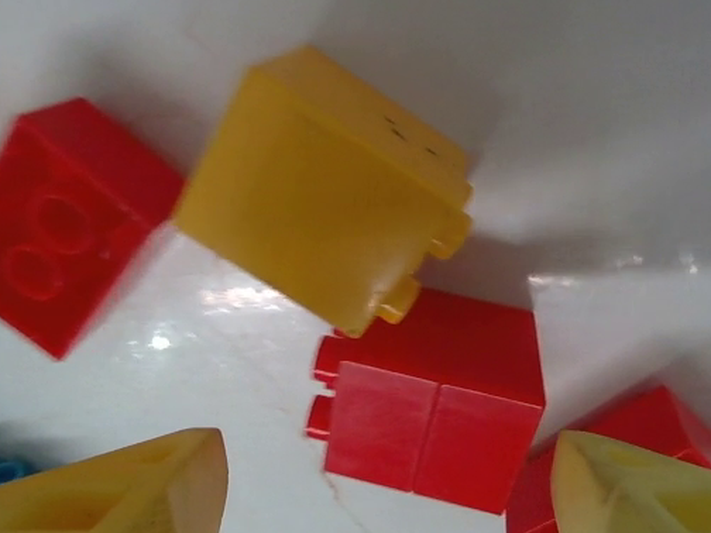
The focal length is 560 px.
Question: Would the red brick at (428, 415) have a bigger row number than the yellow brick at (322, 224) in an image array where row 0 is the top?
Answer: Yes.

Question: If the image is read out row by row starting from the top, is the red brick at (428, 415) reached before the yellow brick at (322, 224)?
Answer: No.

